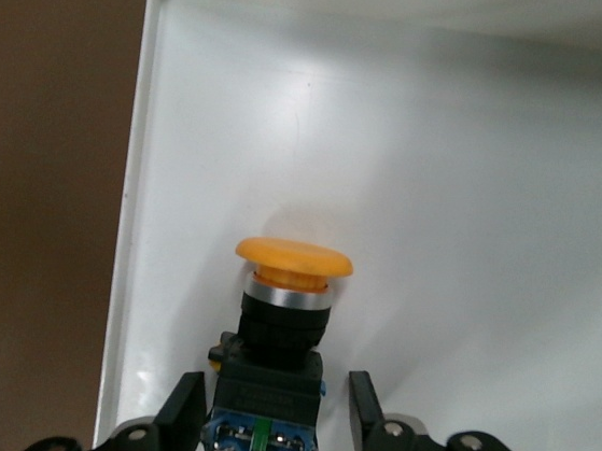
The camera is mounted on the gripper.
Where along the depth axis is the button near [284, 312], counting from the camera?
1: 6 cm
2: 21 cm
3: 14 cm
4: 9 cm
3
Depth estimate for the drawer near [441, 194], please.
1: 10 cm
2: 6 cm
3: 16 cm
3
the point at [24, 51] or the point at [247, 248] nearer to camera
1: the point at [247, 248]
2: the point at [24, 51]
1
